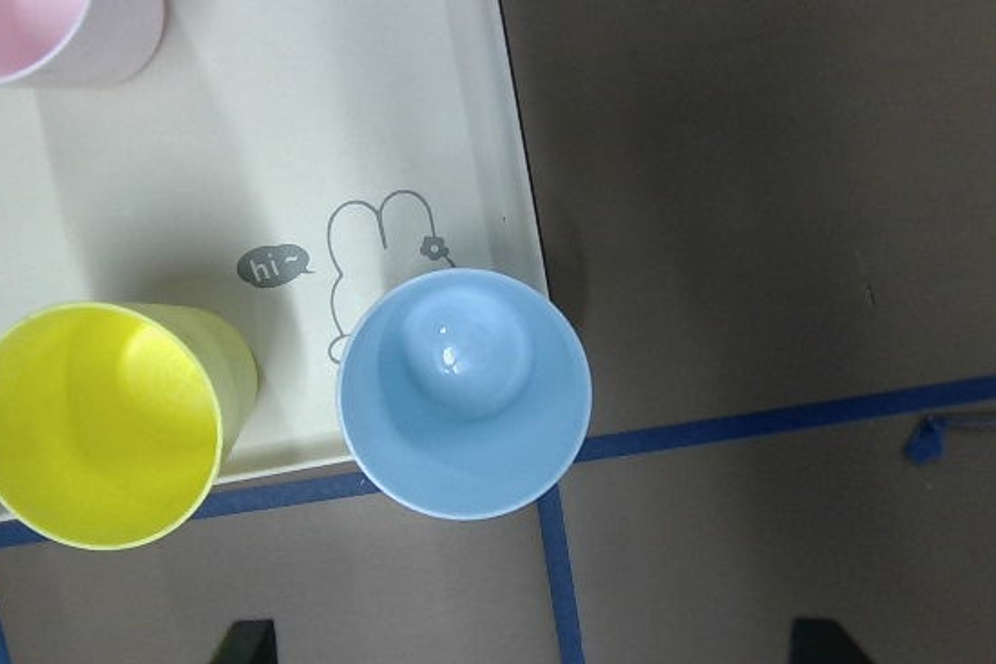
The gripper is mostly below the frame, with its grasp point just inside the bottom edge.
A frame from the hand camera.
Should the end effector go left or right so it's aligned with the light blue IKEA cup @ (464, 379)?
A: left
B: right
A
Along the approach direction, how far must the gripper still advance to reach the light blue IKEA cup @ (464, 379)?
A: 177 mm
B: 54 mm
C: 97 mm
A
